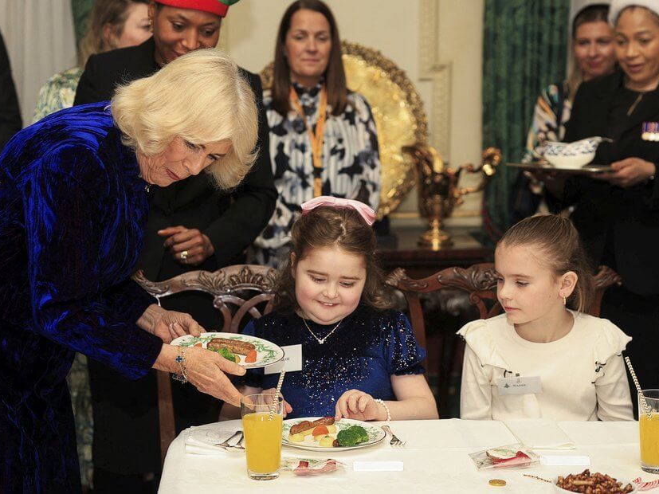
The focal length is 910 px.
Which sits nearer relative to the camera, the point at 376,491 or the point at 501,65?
the point at 376,491

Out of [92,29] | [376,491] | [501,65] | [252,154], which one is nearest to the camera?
[376,491]

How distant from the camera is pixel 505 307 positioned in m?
2.44

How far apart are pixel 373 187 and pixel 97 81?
4.11 ft

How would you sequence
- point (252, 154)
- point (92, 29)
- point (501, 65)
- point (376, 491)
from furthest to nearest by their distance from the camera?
point (501, 65)
point (92, 29)
point (252, 154)
point (376, 491)

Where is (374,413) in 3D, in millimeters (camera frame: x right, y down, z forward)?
(107, 397, 2162)

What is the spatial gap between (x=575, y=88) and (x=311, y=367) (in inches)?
86.0

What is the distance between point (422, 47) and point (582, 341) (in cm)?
251

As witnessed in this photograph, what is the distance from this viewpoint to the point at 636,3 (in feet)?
10.3

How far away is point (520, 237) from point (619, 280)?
1.36ft

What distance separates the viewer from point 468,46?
183 inches

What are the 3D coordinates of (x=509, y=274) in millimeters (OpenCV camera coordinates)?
(492, 75, 2476)

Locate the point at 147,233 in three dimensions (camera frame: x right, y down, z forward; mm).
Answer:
(-574, -42, 2860)

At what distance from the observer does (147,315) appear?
91.3 inches

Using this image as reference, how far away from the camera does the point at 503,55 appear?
14.5ft

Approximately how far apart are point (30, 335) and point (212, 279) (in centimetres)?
74

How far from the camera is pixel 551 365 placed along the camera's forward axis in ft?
8.03

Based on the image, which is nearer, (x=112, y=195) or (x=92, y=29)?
(x=112, y=195)

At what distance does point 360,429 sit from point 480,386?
25.0 inches

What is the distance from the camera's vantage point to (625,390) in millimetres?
2448

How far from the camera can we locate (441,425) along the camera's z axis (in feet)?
6.80

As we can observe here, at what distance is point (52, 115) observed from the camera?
1.96m

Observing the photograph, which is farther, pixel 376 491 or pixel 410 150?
pixel 410 150
